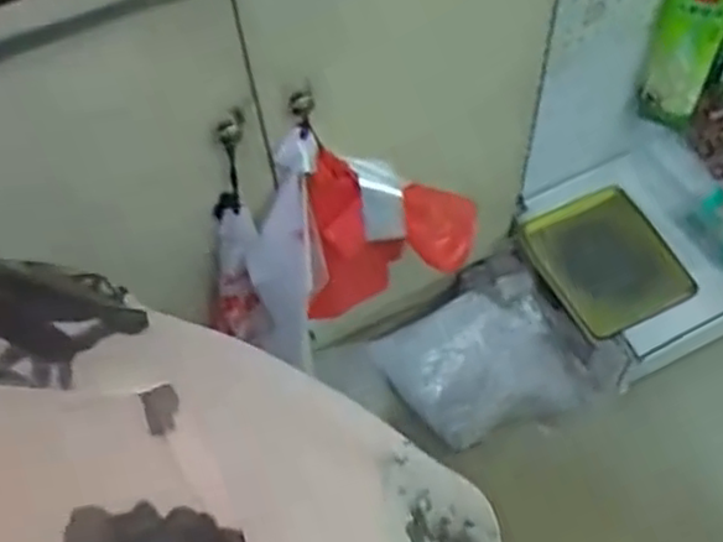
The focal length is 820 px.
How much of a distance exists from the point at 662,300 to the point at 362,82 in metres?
0.66

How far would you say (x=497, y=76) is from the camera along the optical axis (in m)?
0.99

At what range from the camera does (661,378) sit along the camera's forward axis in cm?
141.2

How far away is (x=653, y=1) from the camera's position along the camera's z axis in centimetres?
111.7

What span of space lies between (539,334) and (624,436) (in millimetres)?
252

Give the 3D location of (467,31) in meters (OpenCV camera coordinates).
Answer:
(0.119, -0.262, 0.914)

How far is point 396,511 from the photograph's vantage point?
0.841ft

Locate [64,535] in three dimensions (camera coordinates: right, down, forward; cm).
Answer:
(-5.1, 4.6, 14.4)

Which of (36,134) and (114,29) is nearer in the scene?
(114,29)

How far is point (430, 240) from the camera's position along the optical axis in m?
1.08

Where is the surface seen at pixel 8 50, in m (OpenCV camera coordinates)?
(-0.312, -0.194, 0.768)

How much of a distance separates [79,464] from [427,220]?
92.6 centimetres

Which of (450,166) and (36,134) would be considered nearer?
(36,134)

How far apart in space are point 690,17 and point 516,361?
60.3 centimetres

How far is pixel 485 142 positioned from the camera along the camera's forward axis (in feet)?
3.65

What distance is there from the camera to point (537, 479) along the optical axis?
1.45 metres

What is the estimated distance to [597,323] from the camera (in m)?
1.34

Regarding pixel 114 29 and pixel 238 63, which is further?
pixel 238 63

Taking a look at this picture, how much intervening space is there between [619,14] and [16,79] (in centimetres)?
76.4

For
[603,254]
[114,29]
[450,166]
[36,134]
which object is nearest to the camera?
[114,29]

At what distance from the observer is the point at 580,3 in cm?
106.9

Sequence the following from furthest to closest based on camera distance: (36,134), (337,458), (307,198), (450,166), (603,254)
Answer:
(603,254) → (450,166) → (307,198) → (36,134) → (337,458)

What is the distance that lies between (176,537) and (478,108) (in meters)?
0.93
